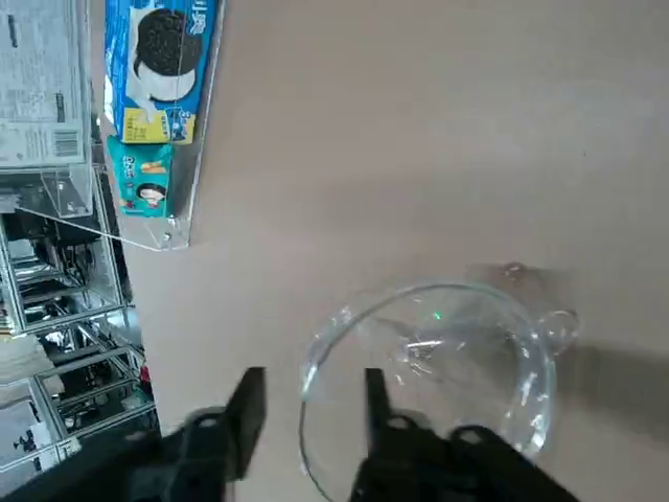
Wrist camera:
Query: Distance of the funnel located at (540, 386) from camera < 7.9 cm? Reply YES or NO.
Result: NO
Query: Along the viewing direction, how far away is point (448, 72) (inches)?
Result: 7.6 in
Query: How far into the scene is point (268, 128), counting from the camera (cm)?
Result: 30.8 cm
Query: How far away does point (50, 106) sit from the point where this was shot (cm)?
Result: 36.0 cm
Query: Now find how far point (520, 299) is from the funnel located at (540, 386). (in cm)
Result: 4.2 cm
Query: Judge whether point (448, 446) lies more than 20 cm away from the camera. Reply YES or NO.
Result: NO
